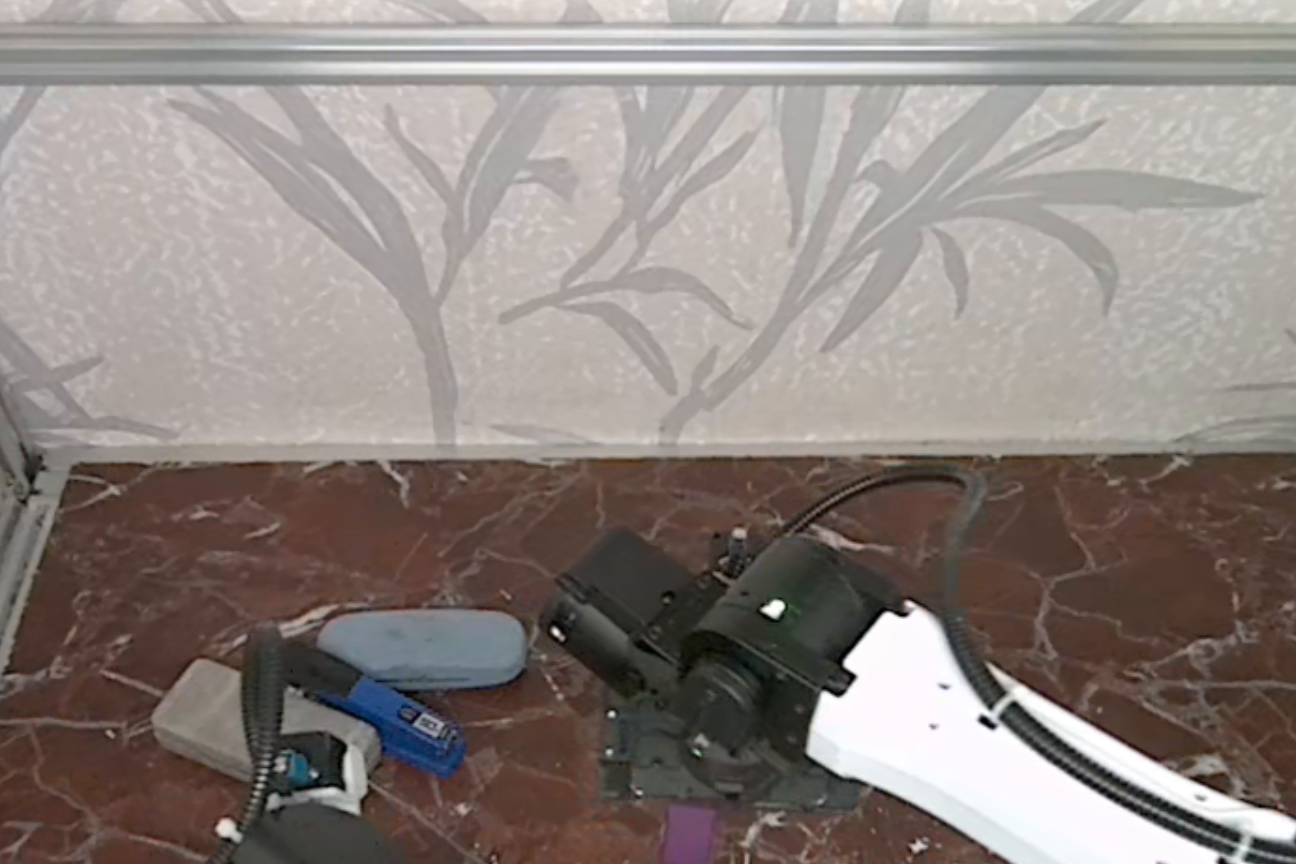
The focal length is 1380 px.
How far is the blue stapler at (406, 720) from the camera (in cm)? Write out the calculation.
Real size ~ 10.3 cm
Endpoints: (357, 671), (455, 769)
Size in pixels = sqrt((455 - 357)**2 + (769 - 671)**2) = 139 px
Distance = focal length * real size / size in pixels = 1380 * 10.3 / 139 = 102.3 cm
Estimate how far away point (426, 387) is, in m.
1.231
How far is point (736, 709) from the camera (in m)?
0.552
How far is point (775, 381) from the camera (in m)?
1.233
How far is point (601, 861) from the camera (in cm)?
98.5
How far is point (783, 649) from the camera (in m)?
0.545
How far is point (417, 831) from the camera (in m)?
1.002
